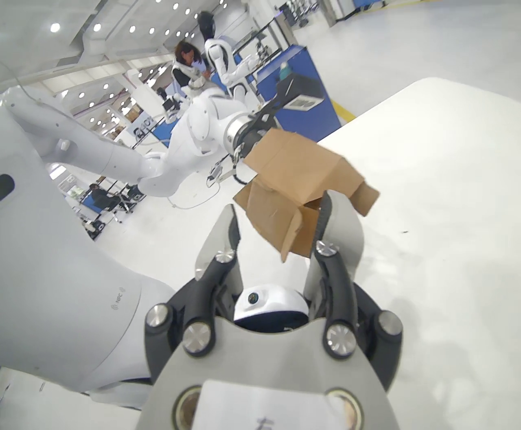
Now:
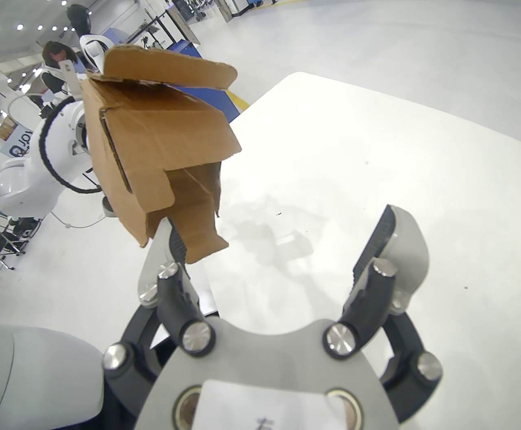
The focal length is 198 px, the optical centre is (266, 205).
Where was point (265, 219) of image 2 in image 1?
[387, 236]
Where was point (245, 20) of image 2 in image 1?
[350, 25]
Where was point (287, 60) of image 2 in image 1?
[397, 65]
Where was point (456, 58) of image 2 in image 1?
out of view
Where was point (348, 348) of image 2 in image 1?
on the gripper
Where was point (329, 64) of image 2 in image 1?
[450, 72]
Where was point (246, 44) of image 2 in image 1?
[349, 49]
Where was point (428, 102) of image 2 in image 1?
out of view
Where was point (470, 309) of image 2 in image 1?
out of view
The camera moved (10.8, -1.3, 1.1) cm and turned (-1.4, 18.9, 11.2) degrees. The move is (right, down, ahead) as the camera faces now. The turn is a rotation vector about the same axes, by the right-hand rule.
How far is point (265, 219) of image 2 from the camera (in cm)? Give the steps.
Same point in image 1: (387, 236)
Lens distortion: small
Corrected for the turn = (387, 236) rotated by (1.4, -18.9, -11.2) degrees = (313, 212)
Disparity in x = 313 − 265 = 48 px
Pixels from centre = 313 − 266 = 47 px
Depth = (focal length × move right − pixels from centre × move ahead) ÷ disparity = (198 × 10.8 − 47 × 1.1) ÷ 48 = (2138.4 − 51.7) ÷ 48 = 2086.7 ÷ 48 = 43.5 cm
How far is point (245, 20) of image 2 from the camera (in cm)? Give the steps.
Same point in image 1: (350, 25)
Lens distortion: too large to triangulate
Estimated depth ≈ 427.3 cm
